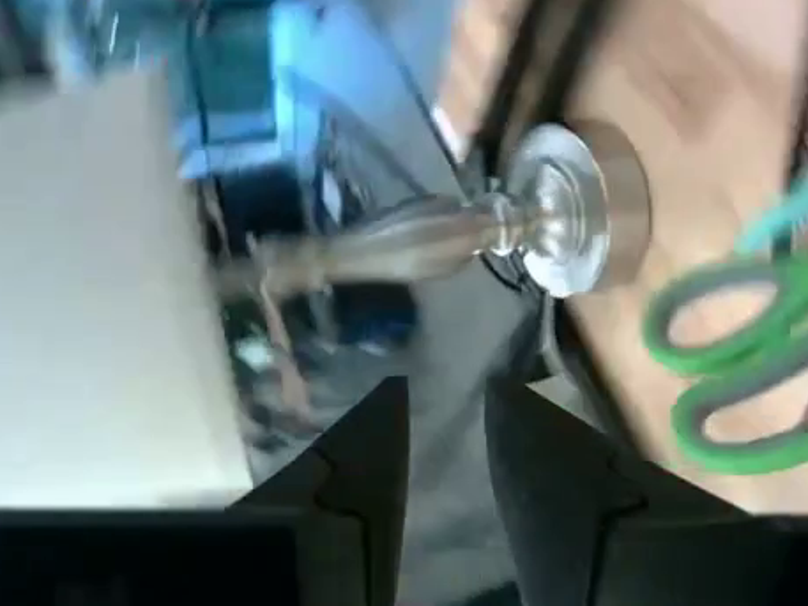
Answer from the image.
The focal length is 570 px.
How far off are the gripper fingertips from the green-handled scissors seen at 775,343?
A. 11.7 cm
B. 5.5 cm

A

